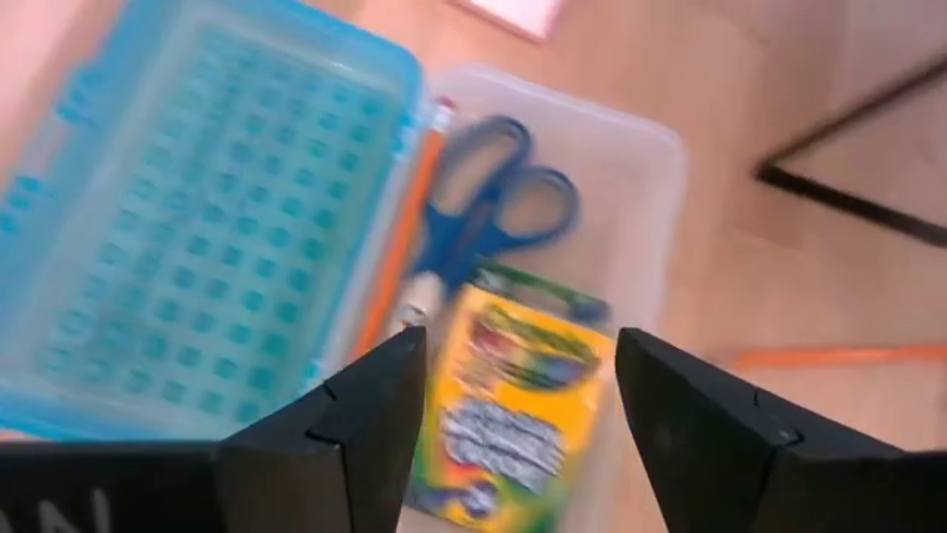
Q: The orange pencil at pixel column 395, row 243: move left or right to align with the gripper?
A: right
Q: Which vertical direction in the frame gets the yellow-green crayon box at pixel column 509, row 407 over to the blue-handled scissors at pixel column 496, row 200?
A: up
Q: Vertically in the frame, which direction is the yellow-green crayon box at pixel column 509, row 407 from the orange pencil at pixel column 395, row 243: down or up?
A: down
